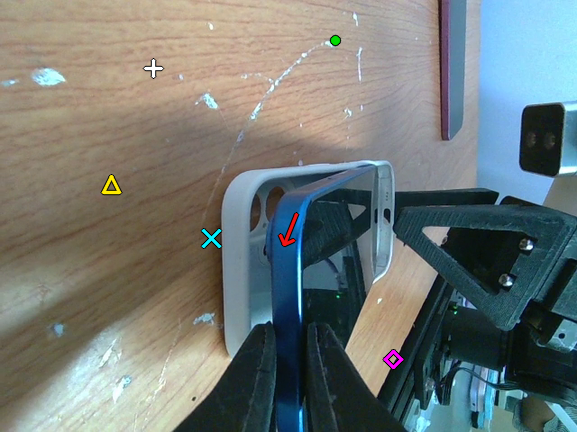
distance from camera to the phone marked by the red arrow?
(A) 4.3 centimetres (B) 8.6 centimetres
(B)

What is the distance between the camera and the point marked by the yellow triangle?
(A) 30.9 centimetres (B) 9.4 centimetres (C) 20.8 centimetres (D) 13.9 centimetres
(B)

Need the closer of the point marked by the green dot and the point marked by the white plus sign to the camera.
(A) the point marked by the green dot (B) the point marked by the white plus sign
(B)

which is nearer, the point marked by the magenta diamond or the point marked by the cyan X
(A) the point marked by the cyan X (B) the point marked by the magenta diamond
(A)

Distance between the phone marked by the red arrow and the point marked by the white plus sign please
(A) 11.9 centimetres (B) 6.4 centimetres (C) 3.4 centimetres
(B)

